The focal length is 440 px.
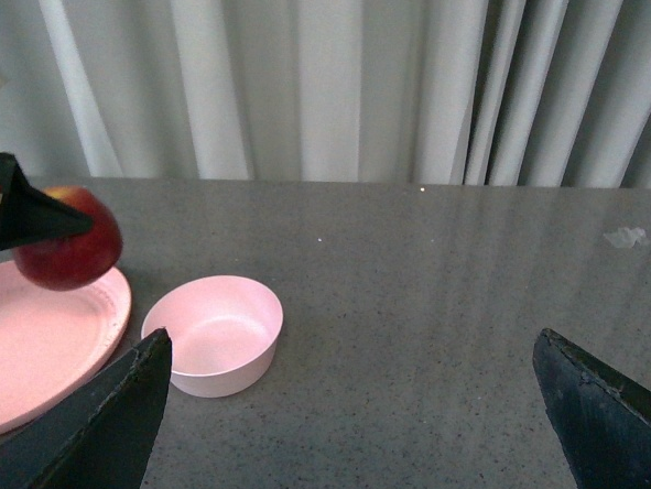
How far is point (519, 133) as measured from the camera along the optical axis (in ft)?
2.14

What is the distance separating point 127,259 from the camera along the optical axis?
0.54 metres

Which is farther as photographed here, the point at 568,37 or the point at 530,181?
the point at 530,181

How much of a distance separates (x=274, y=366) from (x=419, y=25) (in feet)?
1.61

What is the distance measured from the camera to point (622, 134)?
644 mm

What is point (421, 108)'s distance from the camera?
0.67 m

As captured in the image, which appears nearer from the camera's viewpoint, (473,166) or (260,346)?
(260,346)

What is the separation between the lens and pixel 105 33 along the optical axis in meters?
0.61

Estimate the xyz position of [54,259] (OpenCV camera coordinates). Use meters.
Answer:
(-0.206, 0.011, 0.327)

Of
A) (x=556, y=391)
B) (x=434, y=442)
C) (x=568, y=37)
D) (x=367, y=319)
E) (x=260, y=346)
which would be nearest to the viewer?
(x=556, y=391)

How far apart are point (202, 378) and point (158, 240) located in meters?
0.29

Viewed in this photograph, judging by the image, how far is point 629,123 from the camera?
0.63 metres

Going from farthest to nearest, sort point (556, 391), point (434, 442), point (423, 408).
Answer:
point (423, 408) → point (434, 442) → point (556, 391)

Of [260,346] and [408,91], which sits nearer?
[260,346]

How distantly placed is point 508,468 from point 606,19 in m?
0.55

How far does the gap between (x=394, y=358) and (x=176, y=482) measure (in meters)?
0.21

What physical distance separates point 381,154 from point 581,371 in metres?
0.64

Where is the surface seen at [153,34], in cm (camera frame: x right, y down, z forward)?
(-25.5, -31.2, 64.1)

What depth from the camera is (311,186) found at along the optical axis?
0.73 m

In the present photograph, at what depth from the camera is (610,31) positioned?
55.7 cm

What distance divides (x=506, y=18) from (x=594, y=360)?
1.930 ft

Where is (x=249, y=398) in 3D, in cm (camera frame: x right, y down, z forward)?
(-6.4, 12.9, 36.7)

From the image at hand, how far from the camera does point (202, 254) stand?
54.8 cm
